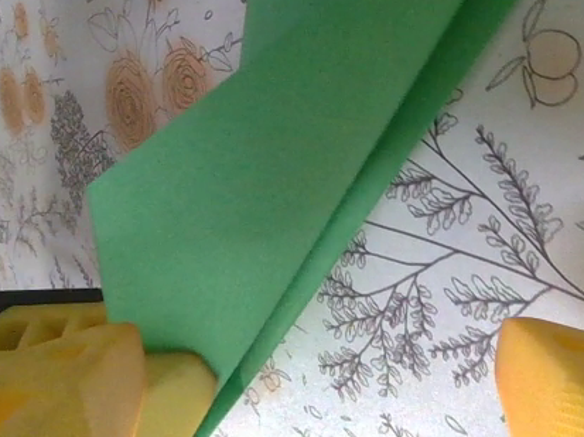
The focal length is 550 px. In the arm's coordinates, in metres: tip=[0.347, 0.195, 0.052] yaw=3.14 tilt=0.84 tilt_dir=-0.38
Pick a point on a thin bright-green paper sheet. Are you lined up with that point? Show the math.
Thin bright-green paper sheet: at (226, 218)
Spot straight below the gripper: (449, 278)
Gap right in the image ≈ -0.031 m
Gap up in the image ≈ 0.015 m
Image right, in the arm's axes = (cos(yaw), sin(yaw)) = (cos(3.14), sin(3.14)) = (-1.000, 0.002)
Image up, in the arm's axes = (-sin(yaw), cos(yaw)) = (-0.002, -1.000)
Move = gap right × image right + gap up × image up = -0.031 × (-1.000, 0.002) + 0.015 × (-0.002, -1.000) = (0.031, -0.015) m
New position = tip + move = (0.347, 0.195) + (0.031, -0.015) = (0.378, 0.180) m
Length of the move = √(0.031² + (-0.015)²) = 0.034 m
Lined up (within 0.02 m)? 0.034 ≥ 0.02, so no
